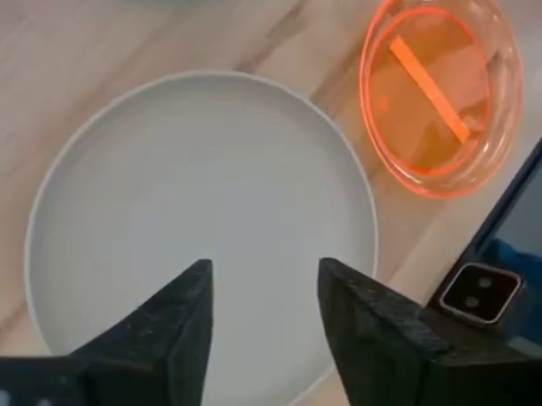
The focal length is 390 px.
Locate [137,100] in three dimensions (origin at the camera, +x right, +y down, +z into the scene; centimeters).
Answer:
(-7.4, -5.7, 20.9)

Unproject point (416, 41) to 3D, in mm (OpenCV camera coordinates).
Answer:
(106, -119, 299)

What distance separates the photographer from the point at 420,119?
0.305 m

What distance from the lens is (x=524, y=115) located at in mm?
362

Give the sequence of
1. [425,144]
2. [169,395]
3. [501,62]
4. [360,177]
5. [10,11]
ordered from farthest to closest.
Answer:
[501,62] > [425,144] > [360,177] > [10,11] > [169,395]

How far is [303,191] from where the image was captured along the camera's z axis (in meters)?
0.263

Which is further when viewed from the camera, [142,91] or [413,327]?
[142,91]

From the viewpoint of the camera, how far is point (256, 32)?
24.0 cm

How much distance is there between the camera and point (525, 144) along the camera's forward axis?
36.4 cm

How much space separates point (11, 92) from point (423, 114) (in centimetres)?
27.4

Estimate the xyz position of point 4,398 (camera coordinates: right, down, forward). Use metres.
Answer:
(-0.024, 0.018, 0.032)

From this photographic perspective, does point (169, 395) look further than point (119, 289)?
No

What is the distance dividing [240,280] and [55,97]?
5.87 inches

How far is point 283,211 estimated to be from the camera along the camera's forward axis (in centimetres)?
25.6

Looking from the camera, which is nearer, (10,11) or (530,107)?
(10,11)

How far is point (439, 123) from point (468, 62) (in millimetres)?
57

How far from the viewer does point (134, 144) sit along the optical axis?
21.0cm

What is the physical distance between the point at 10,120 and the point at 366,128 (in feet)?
0.720

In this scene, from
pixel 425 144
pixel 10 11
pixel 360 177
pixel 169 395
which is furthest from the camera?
pixel 425 144

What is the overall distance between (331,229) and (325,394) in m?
0.121

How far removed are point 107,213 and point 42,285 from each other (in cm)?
5.0

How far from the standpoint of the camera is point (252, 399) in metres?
0.255

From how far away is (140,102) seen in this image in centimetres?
21.0
